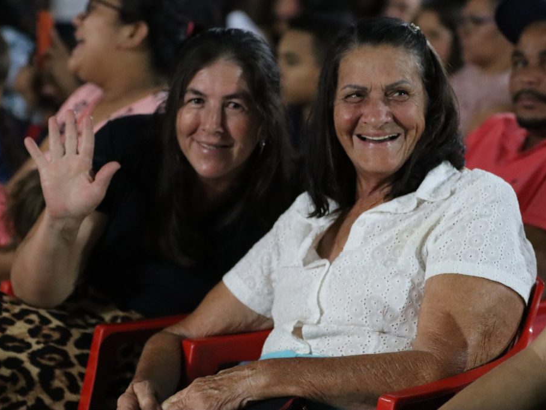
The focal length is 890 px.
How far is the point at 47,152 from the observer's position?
3.60 metres

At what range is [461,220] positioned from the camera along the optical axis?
6.31 ft

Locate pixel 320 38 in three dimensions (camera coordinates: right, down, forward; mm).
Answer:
(245, -860, 4604)

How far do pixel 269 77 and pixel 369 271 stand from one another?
79 cm

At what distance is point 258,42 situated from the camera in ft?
8.48

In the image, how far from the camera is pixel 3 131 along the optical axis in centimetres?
484

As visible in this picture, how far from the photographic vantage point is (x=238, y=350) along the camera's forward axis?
2378mm

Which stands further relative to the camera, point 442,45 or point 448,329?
point 442,45

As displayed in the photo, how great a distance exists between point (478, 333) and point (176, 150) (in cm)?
112

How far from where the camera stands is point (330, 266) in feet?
6.99

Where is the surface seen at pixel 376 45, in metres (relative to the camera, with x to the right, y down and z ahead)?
(0.24, -0.38, 2.10)

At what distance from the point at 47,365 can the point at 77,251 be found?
1.11ft

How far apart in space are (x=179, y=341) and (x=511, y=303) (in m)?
0.91

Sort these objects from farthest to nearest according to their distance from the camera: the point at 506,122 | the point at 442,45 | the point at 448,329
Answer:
the point at 442,45 > the point at 506,122 > the point at 448,329

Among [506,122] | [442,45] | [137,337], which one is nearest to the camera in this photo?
[137,337]

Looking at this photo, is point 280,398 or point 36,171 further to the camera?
point 36,171

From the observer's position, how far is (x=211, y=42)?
99.9 inches

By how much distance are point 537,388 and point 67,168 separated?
1335mm

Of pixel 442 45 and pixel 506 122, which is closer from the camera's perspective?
pixel 506 122

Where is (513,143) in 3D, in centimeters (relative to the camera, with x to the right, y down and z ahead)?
(83, -21, 307)

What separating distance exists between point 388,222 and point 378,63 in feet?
1.23

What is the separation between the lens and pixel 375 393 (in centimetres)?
185

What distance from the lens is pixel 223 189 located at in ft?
8.74
